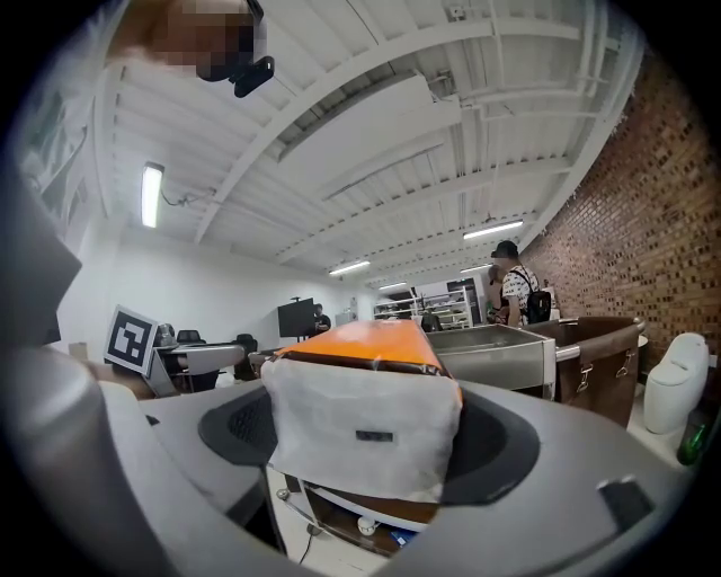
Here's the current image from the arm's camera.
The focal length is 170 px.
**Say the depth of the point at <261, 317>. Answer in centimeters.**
About 342.7 cm

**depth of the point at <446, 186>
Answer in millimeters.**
About 2128 mm

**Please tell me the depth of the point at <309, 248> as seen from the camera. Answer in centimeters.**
About 339.9 cm

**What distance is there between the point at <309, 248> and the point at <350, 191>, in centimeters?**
About 161.0 cm

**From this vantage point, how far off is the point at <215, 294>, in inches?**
About 103.9 in

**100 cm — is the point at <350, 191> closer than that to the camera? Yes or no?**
No

